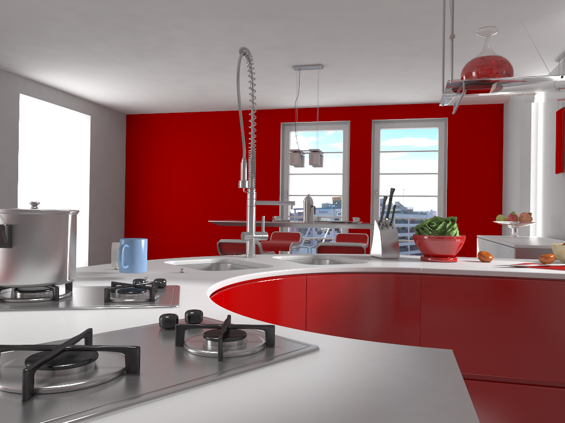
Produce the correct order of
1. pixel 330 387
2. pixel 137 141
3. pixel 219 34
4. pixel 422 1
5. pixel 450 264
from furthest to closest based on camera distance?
pixel 137 141 → pixel 219 34 → pixel 422 1 → pixel 450 264 → pixel 330 387

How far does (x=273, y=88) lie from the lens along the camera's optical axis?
596cm

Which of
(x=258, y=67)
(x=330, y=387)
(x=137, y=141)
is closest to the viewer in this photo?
(x=330, y=387)

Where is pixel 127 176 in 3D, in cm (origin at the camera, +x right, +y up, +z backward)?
(-242, 55, -766)

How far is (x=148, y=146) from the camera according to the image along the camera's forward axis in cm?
758

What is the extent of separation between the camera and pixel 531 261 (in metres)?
2.25

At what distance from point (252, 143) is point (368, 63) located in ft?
10.1

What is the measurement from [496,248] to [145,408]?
13.9ft

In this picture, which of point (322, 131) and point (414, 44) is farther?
point (322, 131)

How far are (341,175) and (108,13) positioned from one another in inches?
158

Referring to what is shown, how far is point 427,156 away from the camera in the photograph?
6716 mm

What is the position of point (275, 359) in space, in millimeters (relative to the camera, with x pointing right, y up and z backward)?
(-10, -200, -657)

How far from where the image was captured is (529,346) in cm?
180

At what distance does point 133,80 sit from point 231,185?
2.17 metres

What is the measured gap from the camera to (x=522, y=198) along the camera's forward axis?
5442 millimetres

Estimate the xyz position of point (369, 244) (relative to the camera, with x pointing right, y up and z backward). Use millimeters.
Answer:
(1202, -454, -6770)

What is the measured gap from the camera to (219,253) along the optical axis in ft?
13.9

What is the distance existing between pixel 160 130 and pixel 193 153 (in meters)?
0.67

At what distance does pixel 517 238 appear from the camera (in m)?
4.58

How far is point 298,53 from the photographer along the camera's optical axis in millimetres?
4629

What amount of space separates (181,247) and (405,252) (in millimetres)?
3304

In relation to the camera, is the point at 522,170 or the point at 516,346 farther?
the point at 522,170

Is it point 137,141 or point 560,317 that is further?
point 137,141
